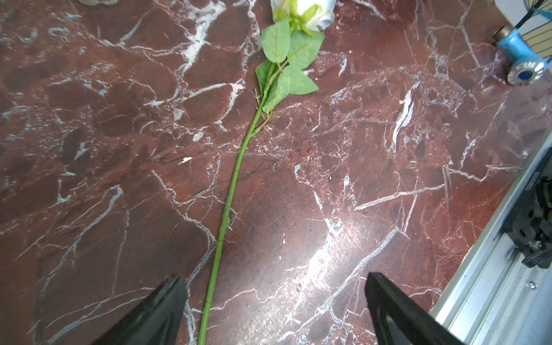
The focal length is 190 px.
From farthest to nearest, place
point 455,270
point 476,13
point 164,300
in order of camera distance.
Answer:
point 476,13 > point 455,270 > point 164,300

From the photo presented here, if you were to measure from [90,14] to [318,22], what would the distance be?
0.842 feet

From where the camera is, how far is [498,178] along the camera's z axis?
293 millimetres

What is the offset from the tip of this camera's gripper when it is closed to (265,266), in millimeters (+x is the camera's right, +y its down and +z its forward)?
(-10, 41, 103)

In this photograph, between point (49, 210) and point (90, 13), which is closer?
point (49, 210)

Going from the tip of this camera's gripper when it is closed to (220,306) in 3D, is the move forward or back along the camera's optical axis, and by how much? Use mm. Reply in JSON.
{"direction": "forward", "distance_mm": 87}

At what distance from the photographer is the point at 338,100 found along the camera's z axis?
261mm

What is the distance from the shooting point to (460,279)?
0.792ft

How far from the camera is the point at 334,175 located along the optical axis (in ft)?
0.774

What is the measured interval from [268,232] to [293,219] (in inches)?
1.20

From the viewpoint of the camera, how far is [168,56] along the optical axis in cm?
22.3

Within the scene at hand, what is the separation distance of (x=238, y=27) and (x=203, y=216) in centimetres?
22.7

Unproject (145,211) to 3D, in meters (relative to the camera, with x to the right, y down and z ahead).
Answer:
(-0.126, 0.036, 0.186)

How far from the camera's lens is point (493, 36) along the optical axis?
36.6cm

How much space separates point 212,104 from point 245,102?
38 mm

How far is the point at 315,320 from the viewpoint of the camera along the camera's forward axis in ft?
0.647

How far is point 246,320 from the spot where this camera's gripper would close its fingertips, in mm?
125

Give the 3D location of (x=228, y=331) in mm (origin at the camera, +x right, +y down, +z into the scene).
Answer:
(-44, 139, 179)

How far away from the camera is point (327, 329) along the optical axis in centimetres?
19.8

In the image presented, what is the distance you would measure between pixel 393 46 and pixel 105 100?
1.297 feet

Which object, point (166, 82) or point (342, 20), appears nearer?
point (166, 82)

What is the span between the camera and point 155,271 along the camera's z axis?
17.7 cm

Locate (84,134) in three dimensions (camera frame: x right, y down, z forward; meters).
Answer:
(-0.187, -0.034, 0.189)

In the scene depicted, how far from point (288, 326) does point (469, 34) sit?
0.535 m

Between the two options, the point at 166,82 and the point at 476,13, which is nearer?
the point at 166,82

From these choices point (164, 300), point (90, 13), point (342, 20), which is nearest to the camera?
point (164, 300)

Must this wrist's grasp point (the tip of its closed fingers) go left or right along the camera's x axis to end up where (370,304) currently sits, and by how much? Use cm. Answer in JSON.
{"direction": "right", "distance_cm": 4.5}
